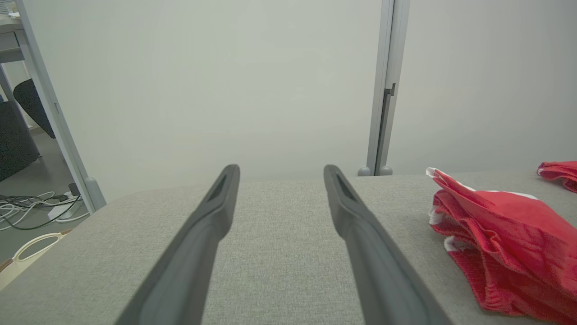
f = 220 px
Which of these is closer to the viewer: the surface at (496, 284) or the surface at (515, 211)? Of the surface at (496, 284) and the surface at (515, 211), the shallower in depth is the surface at (496, 284).
The surface at (233, 247) farther than the surface at (379, 295) by, in cm? Roughly is fine. The difference in camera distance, the surface at (233, 247) minus the surface at (379, 295), is 21 cm.
Distance of the surface at (399, 282) relative to the surface at (233, 247), in cm? Roughly is fine. Taking depth into account, the surface at (233, 247) and the surface at (399, 282) are 25 cm apart.
depth check: the surface at (399, 282) vs the surface at (116, 95), which is farther When the surface at (399, 282) and the surface at (116, 95) are compared by camera distance, the farther is the surface at (116, 95).
What is the distance between the camera and the surface at (296, 313), in cm? Roughly is fine. As far as I can tell, the surface at (296, 313) is 19 cm from the camera.
How far are the surface at (496, 284) and the surface at (116, 95) from each other, in cm? Roughly is fine. Straight-line distance, the surface at (496, 284) to the surface at (116, 95): 88 cm.
